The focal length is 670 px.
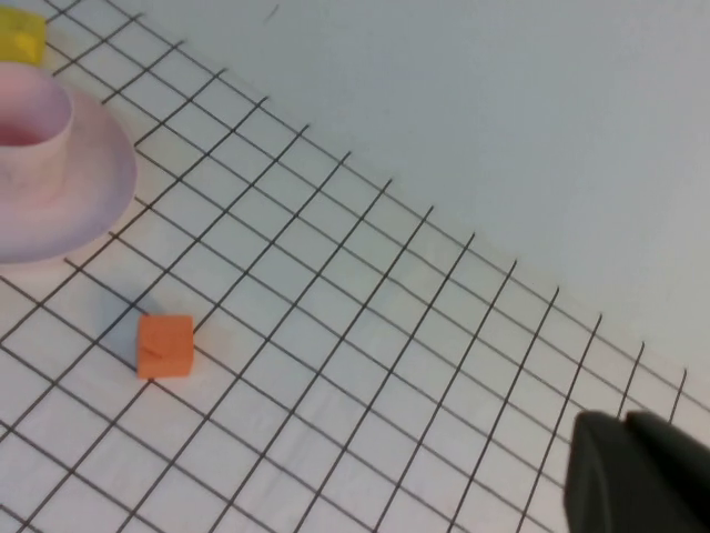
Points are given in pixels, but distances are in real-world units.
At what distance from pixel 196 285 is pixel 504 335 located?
0.282 m

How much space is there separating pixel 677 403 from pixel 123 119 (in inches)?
22.84

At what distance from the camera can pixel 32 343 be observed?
0.488 m

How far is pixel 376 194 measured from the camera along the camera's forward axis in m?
0.650

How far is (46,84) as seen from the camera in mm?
509

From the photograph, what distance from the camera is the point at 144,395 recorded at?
495mm

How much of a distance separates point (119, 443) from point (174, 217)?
19.5cm

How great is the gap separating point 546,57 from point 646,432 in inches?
18.00

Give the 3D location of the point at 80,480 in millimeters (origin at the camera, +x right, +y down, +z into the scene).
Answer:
(-179, 139, 455)

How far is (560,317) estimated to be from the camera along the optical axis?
0.652m

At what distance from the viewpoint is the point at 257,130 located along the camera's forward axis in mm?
641

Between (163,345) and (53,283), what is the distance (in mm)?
103

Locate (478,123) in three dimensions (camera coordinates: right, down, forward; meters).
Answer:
(0.114, -0.129, 0.578)

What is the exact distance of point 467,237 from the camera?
0.661m

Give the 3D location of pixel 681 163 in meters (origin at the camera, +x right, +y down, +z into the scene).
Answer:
(0.257, -0.085, 0.517)

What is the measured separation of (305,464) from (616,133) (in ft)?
1.147

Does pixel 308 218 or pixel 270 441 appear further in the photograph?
pixel 308 218

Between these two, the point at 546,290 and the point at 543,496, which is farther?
the point at 546,290

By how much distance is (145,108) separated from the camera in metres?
0.613

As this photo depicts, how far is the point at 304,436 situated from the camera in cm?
51.8

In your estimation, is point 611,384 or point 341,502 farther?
point 611,384
